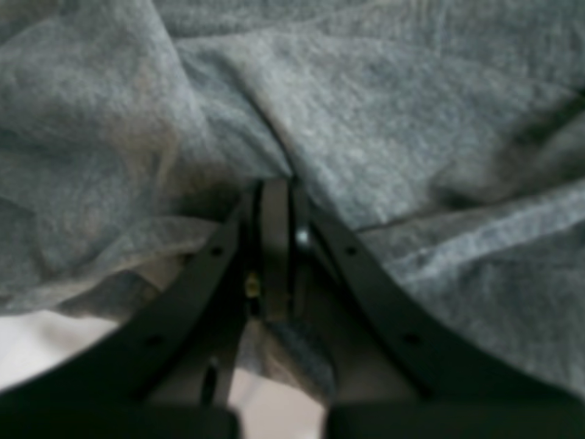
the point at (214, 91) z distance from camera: 12.6 centimetres.
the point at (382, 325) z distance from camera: 6.1 centimetres.
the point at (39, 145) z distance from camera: 13.5 centimetres.
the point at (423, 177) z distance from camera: 12.3 centimetres.
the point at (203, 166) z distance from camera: 12.0 centimetres.
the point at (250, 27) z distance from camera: 14.9 centimetres.
